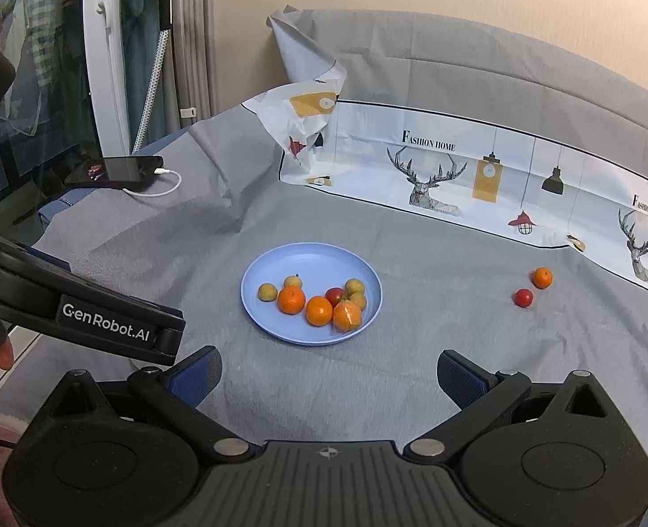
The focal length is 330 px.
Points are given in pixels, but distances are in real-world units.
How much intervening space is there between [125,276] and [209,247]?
18.3 centimetres

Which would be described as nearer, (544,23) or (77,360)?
(77,360)

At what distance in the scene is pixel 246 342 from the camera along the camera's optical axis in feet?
1.336

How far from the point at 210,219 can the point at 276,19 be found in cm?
60.8

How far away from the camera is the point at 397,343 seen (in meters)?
0.420

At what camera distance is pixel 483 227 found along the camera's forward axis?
0.645m

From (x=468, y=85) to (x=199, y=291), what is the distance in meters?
0.689

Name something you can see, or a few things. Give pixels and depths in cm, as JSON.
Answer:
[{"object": "phone", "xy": [119, 169], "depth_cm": 40.9}, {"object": "loose red tomato", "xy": [523, 297], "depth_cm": 46.5}, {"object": "printed paper strip", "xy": [466, 169], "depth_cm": 71.0}, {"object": "light blue plate", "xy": [288, 258], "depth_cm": 52.1}]

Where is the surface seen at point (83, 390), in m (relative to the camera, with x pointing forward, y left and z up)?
(0.070, 0.067, -0.034)

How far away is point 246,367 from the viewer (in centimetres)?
38.1

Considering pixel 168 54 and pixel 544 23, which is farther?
pixel 168 54

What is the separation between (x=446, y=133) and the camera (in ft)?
2.266

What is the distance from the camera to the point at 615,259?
1.848 feet

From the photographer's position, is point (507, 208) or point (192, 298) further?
point (507, 208)

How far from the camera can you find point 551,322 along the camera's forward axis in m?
0.443

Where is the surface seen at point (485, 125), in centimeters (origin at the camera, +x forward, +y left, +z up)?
(64.7, -36.2, 31.4)

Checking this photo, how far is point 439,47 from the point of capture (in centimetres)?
61.0

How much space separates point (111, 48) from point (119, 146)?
0.374 m
